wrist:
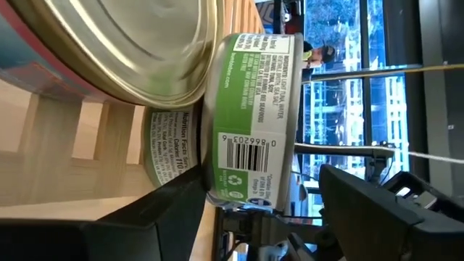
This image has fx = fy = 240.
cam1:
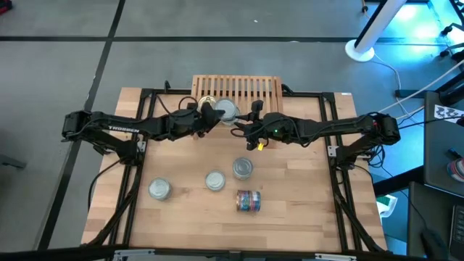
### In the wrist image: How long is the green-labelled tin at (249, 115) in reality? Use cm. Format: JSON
{"value_cm": 7.2}

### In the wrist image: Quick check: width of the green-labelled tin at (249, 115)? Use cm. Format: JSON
{"value_cm": 3.5}

